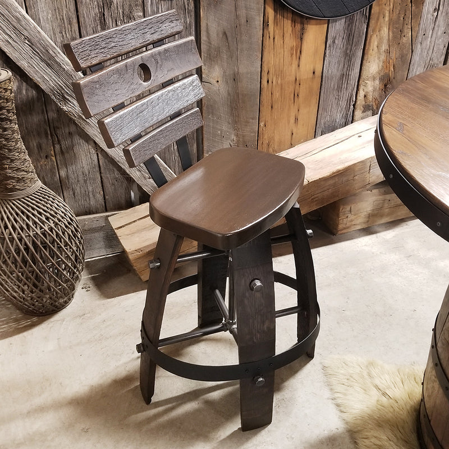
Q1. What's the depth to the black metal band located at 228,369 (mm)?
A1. 2063

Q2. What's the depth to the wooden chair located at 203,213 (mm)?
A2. 1918

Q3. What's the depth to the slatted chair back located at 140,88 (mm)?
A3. 2031

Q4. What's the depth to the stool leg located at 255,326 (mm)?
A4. 2038

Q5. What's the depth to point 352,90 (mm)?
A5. 2978

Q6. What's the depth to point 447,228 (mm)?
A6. 1550

